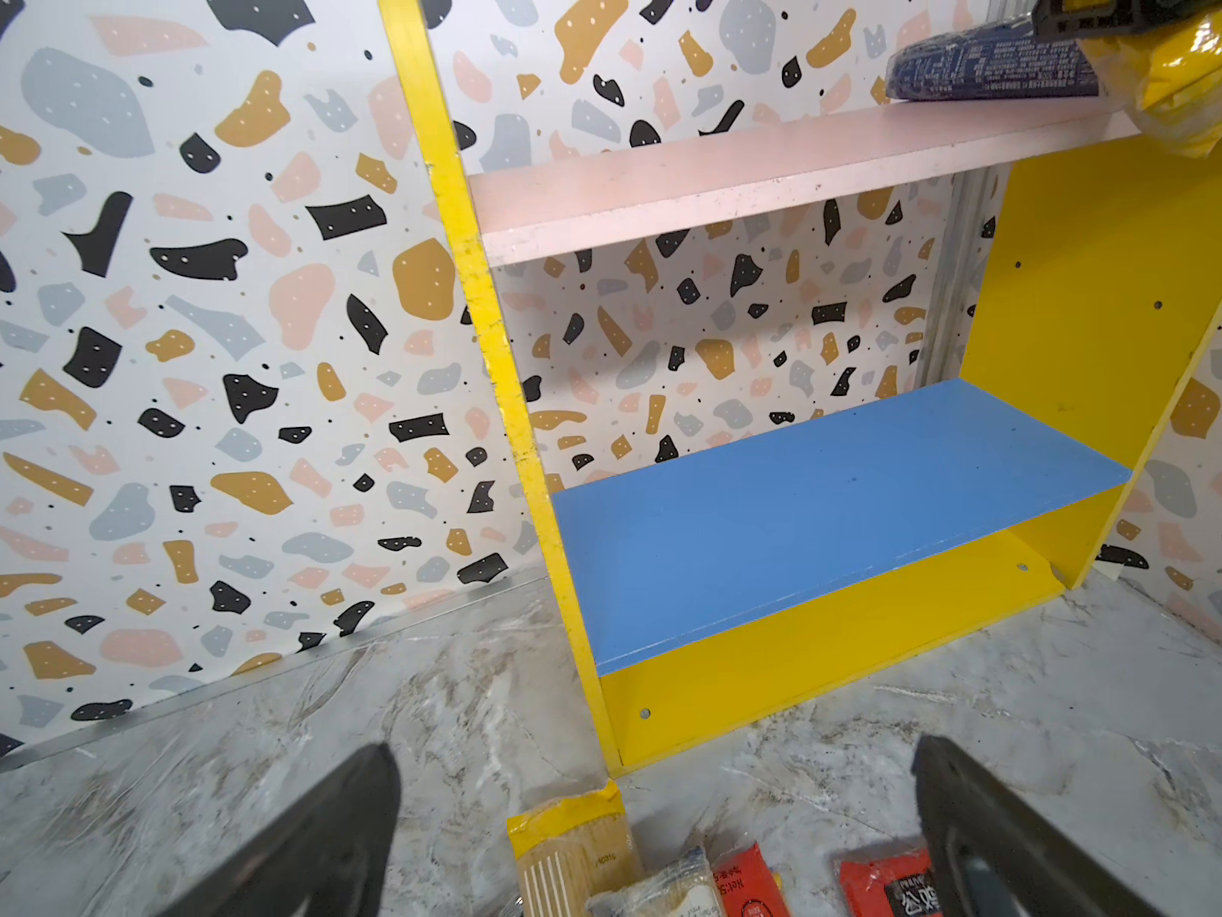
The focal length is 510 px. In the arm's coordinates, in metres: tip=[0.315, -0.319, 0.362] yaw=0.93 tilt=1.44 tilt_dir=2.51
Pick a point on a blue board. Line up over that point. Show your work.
Blue board: pixel (712, 539)
Spot straight below the gripper: below the image
Error right in the image: about 0.034 m
Error up in the image: about 0.286 m
Image right, in the arm's axes = (cos(yaw), sin(yaw)) = (cos(0.93), sin(0.93)) = (0.598, 0.802)
Image up, in the arm's axes = (-sin(yaw), cos(yaw)) = (-0.802, 0.598)
Move = error right * image right + error up * image up = 0.034 * (0.598, 0.802) + 0.286 * (-0.802, 0.598) = (-0.209, 0.198) m
Goal = tip + move = (0.315, -0.319) + (-0.209, 0.198) = (0.106, -0.121) m
Length of the move = sqrt((-0.209)^2 + 0.198^2) = 0.288 m
Lined up before the move (within 0.02 m)? 0.288 >= 0.02, so no
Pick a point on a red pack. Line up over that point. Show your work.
Red pack: pixel (885, 886)
Spot straight below the gripper: below the image
Error right in the image: about 0.128 m
Error up in the image: about 0.092 m
Image right, in the arm's axes = (cos(yaw), sin(yaw)) = (cos(0.93), sin(0.93)) = (0.598, 0.802)
Image up, in the arm's axes = (-sin(yaw), cos(yaw)) = (-0.802, 0.598)
Move = error right * image right + error up * image up = 0.128 * (0.598, 0.802) + 0.092 * (-0.802, 0.598) = (0.003, 0.158) m
Goal = tip + move = (0.315, -0.319) + (0.003, 0.158) = (0.318, -0.161) m
Length of the move = sqrt(0.003^2 + 0.158^2) = 0.158 m
Lined up before the move (within 0.02 m)? 0.158 >= 0.02, so no
